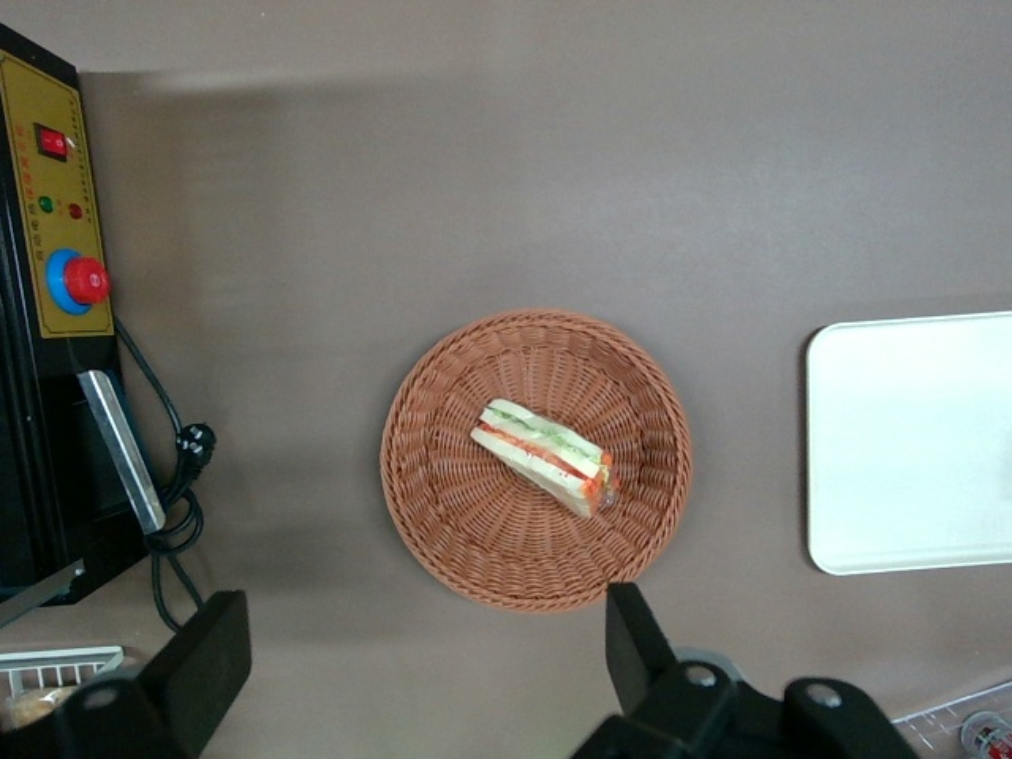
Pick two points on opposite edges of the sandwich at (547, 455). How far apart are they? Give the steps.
Real size ≈ 5.7 cm
Edges: (530, 480), (568, 427)
Size in pixels = √((568 − 530)² + (480 − 427)²) = 65 px
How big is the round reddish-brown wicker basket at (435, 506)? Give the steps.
Real size ≈ 29.4 cm
Edges: (380, 460), (690, 460)
Size in pixels = 690 − 380 = 310 px
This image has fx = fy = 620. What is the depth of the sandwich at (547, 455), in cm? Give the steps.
Depth = focal length × real size / size in pixels = 620 × 5.7 / 65 = 54.4 cm
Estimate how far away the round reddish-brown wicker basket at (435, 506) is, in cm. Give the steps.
Depth = focal length × real size / size in pixels = 620 × 29.4 / 310 = 58.8 cm
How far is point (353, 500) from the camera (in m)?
0.640
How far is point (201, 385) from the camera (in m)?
0.625
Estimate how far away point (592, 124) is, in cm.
59.6
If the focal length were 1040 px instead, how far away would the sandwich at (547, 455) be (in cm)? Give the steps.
Depth = focal length × real size / size in pixels = 1040 × 5.7 / 65 = 91.2 cm
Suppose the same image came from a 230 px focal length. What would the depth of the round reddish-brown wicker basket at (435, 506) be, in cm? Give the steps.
Depth = focal length × real size / size in pixels = 230 × 29.4 / 310 = 21.8 cm
